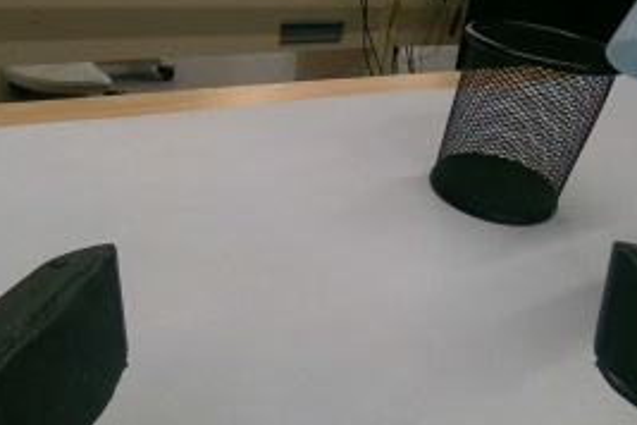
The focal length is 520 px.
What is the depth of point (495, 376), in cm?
21.3
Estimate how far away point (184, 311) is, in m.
0.227
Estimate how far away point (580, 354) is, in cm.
22.9
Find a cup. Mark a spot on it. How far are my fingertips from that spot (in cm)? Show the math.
Where the fingertips would meet: at (347, 268), depth ~ 11.4 cm
Cup: at (535, 72), depth ~ 26.6 cm
Forward = object depth - fingertip depth = 26.6 - 11.4 = 15.2 cm
Right of the fingertips ~ 11.0 cm
Down from the fingertips ~ -9.1 cm
Straight-line distance = sqrt(forward**2 + right**2 + down**2) = sqrt(15.2**2 + 11.0**2 + (-9.1)**2) = 20.9 cm
